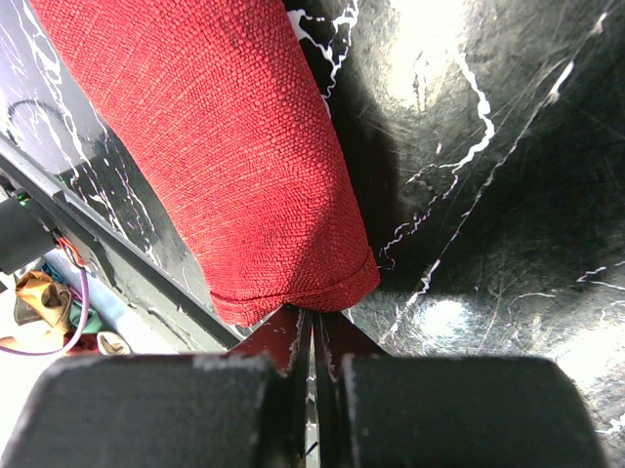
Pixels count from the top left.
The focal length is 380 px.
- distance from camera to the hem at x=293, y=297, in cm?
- 10.5 centimeters
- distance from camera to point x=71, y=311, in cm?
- 68.3 centimeters
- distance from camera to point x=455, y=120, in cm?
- 7.8 centimeters
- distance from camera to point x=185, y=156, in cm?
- 10.7 centimeters
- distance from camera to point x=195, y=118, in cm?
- 9.5 centimeters
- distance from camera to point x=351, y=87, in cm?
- 8.8 centimeters
